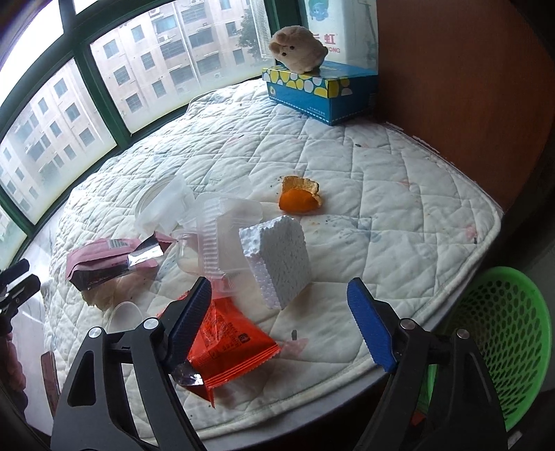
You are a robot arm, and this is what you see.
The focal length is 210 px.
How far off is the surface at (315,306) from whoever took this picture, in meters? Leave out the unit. 0.174
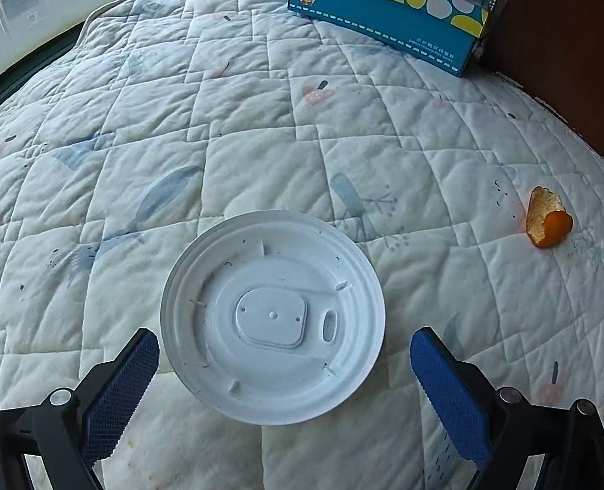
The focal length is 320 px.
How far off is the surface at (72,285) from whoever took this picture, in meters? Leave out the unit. 0.139
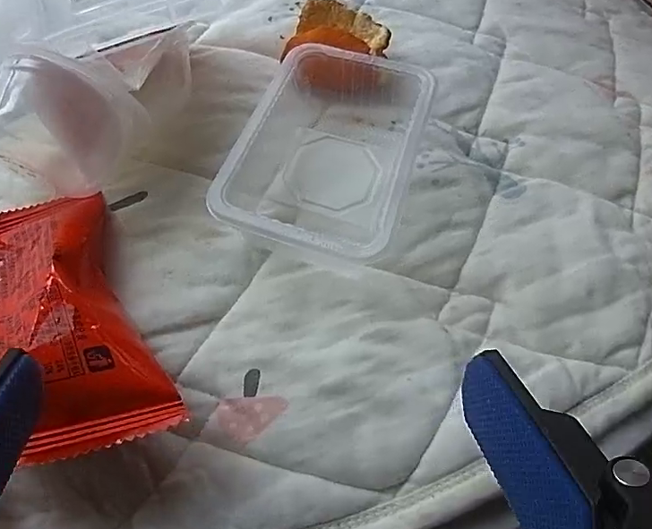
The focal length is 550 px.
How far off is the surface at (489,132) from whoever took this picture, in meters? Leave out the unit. 0.224
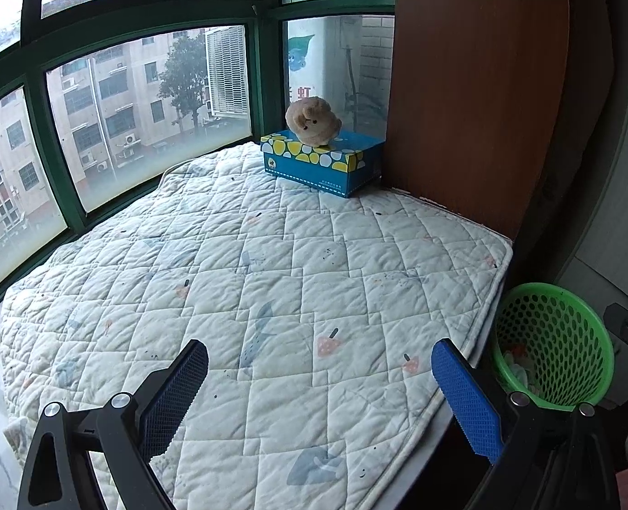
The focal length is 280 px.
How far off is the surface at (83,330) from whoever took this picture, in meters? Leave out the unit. 0.292
